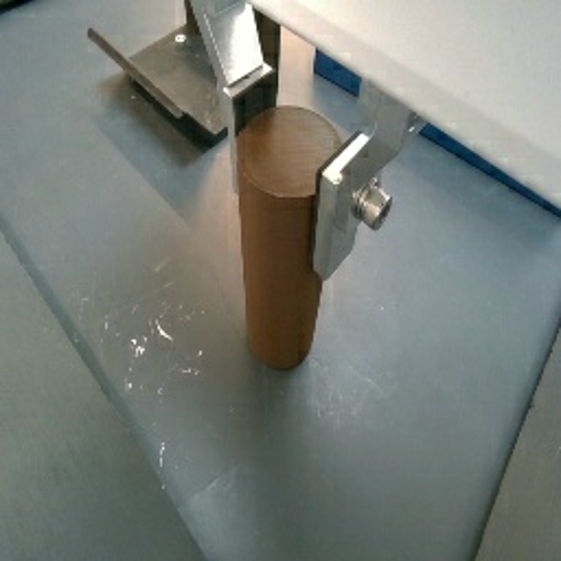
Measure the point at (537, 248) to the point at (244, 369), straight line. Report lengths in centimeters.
21.9 cm
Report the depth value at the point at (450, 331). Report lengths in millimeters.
212 mm
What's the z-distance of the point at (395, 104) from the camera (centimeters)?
9.4 cm
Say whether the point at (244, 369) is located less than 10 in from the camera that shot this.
Yes
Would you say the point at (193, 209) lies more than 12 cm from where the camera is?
Yes
